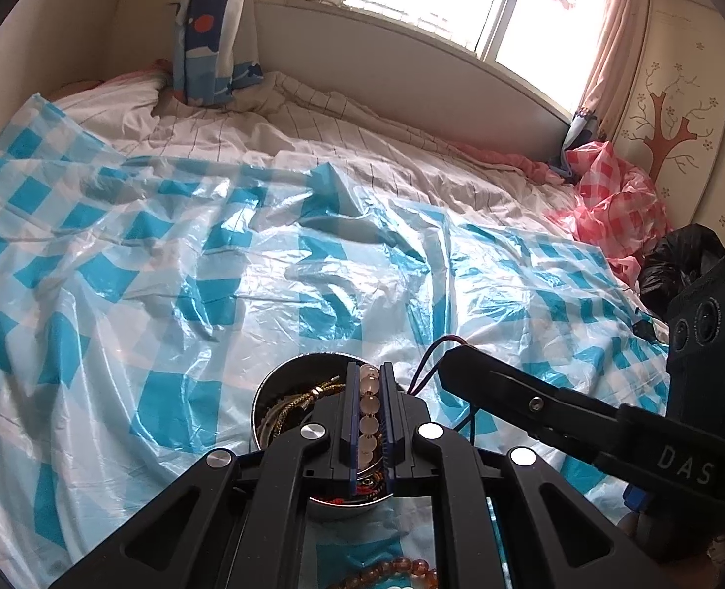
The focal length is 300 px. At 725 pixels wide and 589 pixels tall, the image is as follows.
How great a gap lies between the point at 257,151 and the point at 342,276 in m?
0.430

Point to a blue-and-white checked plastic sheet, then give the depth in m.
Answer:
[170, 281], 0.235 m

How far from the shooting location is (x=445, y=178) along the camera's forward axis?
67.6cm

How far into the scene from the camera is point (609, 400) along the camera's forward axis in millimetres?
259

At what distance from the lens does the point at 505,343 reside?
28.8 centimetres

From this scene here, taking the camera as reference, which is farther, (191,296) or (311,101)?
(311,101)

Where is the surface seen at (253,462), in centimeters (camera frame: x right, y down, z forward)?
(-3.1, 4.8, 7.3)

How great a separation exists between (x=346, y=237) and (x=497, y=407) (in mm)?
341

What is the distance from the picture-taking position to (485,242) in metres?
0.512

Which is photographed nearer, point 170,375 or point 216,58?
point 170,375

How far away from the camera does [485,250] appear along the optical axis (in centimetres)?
48.1

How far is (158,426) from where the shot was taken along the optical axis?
0.139 meters

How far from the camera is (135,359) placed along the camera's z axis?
0.167 m

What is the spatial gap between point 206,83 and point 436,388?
84.3 centimetres

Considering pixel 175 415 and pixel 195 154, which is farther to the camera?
pixel 195 154

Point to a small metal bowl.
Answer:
(264,406)

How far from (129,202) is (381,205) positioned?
38.2 centimetres

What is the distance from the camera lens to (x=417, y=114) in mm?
909

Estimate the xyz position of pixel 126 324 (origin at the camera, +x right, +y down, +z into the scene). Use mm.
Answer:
(-185, 23, 184)
